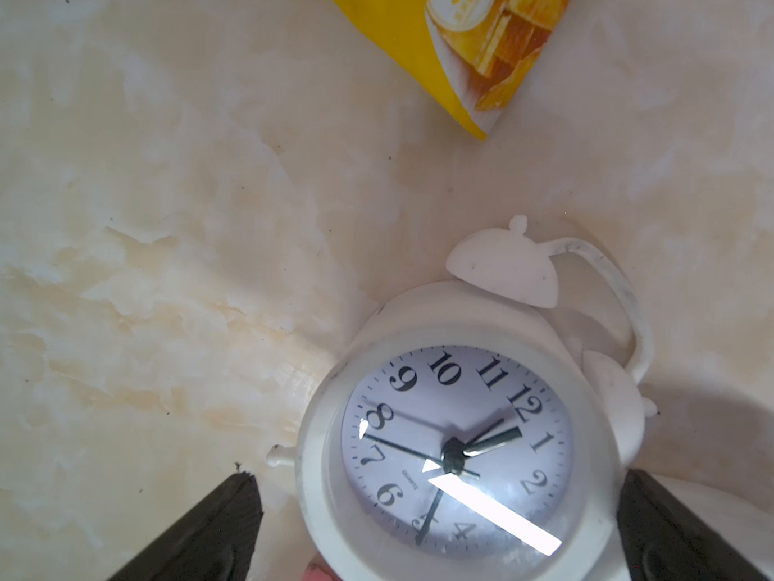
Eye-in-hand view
<question>Distance from the jaw tips to the yellow snack bag at 472,35 along the approach axis in inches? Just the number.</question>
<answer>2.0</answer>
<question>How far ahead along the tool axis is the small white twin-bell clock at 458,462 from the TCP in inches? Just the number.</question>
<answer>0.4</answer>
<question>Tell me whether the yellow snack bag at 472,35 is left or right of the end effector.</question>
<answer>right</answer>
